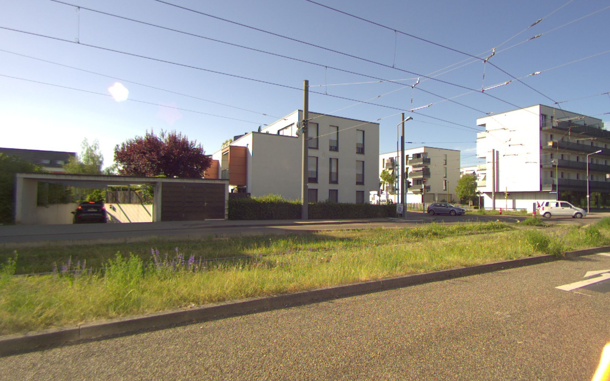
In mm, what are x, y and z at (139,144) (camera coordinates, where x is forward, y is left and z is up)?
(27449, 13539, 3596)

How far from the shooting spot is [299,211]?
2488 cm

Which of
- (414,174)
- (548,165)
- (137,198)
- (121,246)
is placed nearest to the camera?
(121,246)

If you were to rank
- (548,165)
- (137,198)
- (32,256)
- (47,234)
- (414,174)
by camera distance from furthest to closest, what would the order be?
(414,174) → (548,165) → (137,198) → (47,234) → (32,256)

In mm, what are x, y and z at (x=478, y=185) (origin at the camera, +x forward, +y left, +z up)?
(61068, -32158, 966)

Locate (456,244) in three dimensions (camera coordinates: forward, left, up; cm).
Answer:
(931, -426, -147)

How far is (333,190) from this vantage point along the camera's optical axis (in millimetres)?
31284

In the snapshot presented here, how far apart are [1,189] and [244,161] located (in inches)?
590

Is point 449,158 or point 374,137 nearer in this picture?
point 374,137

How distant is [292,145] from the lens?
94.7 feet

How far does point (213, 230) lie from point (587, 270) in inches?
494

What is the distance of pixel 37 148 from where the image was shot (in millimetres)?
61424

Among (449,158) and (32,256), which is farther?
(449,158)

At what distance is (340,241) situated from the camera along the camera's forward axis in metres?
10.8

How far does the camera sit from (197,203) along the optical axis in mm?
21279

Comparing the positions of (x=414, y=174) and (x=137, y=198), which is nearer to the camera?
(x=137, y=198)

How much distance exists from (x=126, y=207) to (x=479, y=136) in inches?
2308

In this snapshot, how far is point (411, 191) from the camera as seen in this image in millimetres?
77338

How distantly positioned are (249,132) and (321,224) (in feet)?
40.3

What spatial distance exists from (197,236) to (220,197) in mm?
10439

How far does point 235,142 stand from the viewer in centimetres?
3087

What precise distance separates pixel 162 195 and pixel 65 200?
1356 centimetres

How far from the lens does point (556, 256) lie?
793cm
